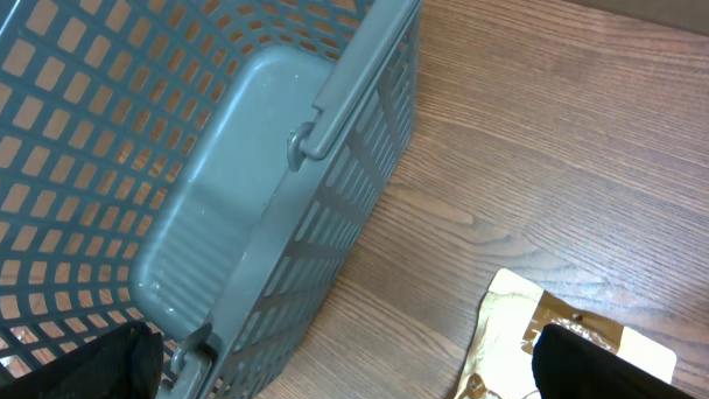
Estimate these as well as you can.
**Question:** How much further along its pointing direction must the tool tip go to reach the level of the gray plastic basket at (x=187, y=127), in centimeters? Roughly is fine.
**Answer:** Close to 36 centimeters.

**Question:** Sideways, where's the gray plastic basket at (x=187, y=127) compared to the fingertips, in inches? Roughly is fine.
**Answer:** That's 7 inches left.

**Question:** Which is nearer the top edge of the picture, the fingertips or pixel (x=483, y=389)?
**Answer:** The fingertips are closer to the top edge than pixel (x=483, y=389).

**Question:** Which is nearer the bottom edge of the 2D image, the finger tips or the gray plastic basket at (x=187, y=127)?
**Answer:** The finger tips are nearer the bottom of the 2D image than the gray plastic basket at (x=187, y=127).

